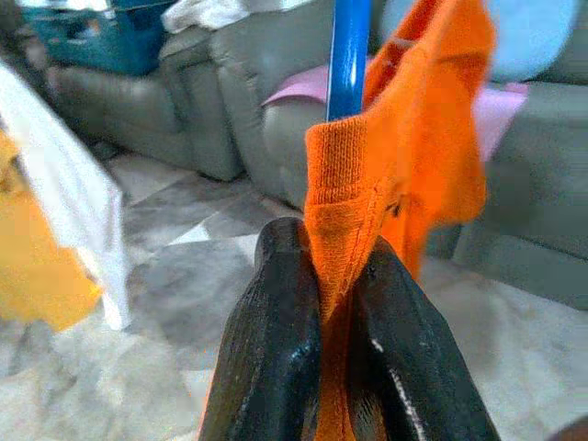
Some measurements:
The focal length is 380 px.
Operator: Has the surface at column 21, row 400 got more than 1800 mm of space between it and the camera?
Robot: no
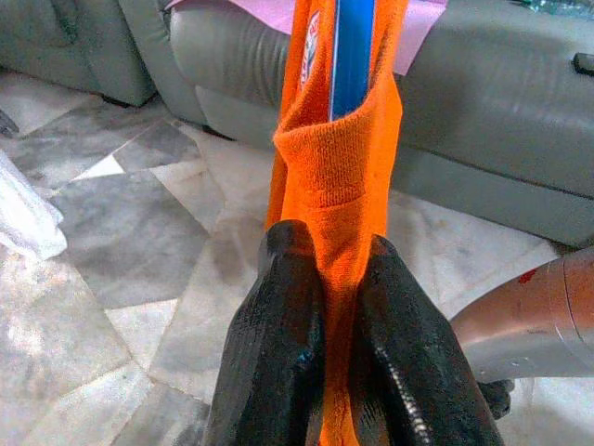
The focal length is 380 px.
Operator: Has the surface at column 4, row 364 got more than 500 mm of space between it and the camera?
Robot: yes
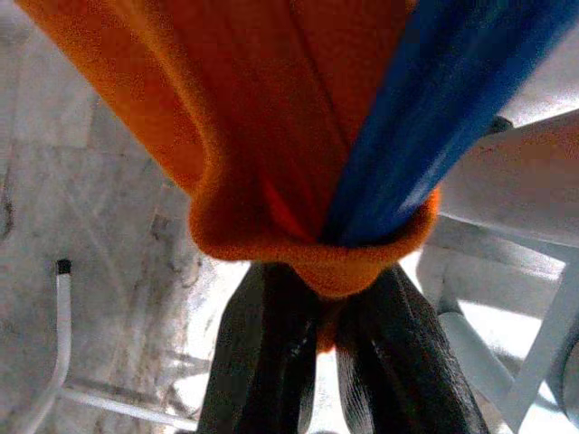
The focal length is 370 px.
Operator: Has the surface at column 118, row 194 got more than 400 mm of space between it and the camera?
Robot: yes
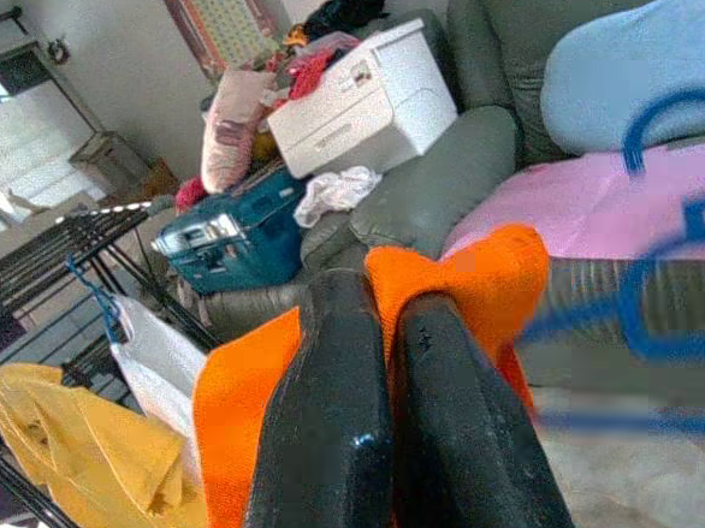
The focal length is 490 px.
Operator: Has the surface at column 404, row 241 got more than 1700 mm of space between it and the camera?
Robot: no
